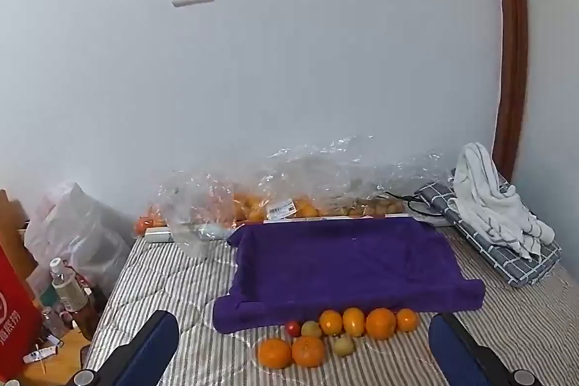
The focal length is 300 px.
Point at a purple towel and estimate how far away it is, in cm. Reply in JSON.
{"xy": [296, 268], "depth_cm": 50.1}
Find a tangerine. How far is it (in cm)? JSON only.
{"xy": [307, 348], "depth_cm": 33.9}
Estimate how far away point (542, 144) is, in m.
0.58
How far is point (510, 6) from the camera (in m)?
0.49
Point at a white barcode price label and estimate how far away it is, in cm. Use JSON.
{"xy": [285, 208], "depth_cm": 61.9}
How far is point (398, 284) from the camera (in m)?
0.46
